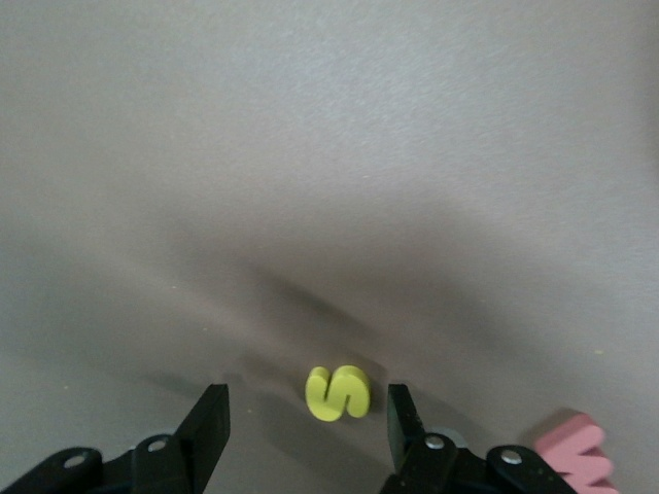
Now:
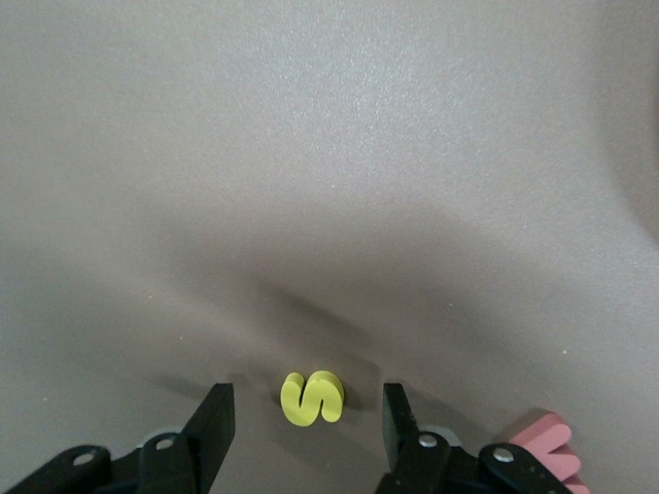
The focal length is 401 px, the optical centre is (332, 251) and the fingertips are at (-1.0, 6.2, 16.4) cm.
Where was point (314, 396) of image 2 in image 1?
[340, 391]
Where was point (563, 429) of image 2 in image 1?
[595, 431]
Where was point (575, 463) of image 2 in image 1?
[605, 466]
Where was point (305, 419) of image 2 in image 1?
[330, 414]
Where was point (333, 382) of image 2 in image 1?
[359, 377]
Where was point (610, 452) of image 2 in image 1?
[643, 455]
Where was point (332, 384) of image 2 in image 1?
[359, 379]
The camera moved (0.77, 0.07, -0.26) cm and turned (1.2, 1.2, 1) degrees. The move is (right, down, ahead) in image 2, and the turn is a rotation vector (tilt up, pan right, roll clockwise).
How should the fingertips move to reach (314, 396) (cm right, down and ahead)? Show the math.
Same point in image 1: (340, 391)
Lens distortion: small
With the camera's turn undone = (340, 391) rotated by (-1.2, -1.2, -1) degrees = (334, 400)
Shift in x = 334 - 314 = 20 px
Pixels from centre = 334 - 332 = 2 px
Depth = (focal length × move right - pixels from centre × move ahead) / shift = (401 × 0.77 - 2 × (-0.26)) / 20 = (308.77 - (-0.52)) / 20 = 309.29 / 20 = 15.5 cm
Right of the camera = (x - centre x) × depth / focal length = (314 - 332) × 15.5 / 401 = -0.7 cm
Down from the camera = (y - centre y) × depth / focal length = (396 - 251) × 15.5 / 401 = 5.6 cm
From the fingertips = (right, down, depth) - fingertips = (-0.7, 5.6, 15.5) - (-1.0, 6.2, 16.4) = (0.3, -0.6, -0.9) cm
Is that point where the fingertips would close? yes
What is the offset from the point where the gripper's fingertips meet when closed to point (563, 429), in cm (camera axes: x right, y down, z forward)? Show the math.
Same point in image 1: (595, 431)
Lens distortion: small
With the camera's turn undone = (595, 431) rotated by (-1.2, -1.2, -1) degrees = (589, 434)
Shift in x = 589 - 563 = 26 px
Pixels from centre = 589 - 332 = 257 px
Depth = (focal length × move right - pixels from centre × move ahead) / shift = (401 × 0.77 - 257 × (-0.26)) / 26 = (308.77 - (-66.82)) / 26 = 375.59 / 26 = 14.4 cm
Right of the camera ≈ 8.4 cm
Down from the camera ≈ 6.5 cm
From the fingertips = (right, down, depth) - fingertips = (8.4, 6.5, 14.4) - (-1.0, 6.2, 16.4) = (9.4, 0.3, -2.0) cm
Is that point where the fingertips would close? no
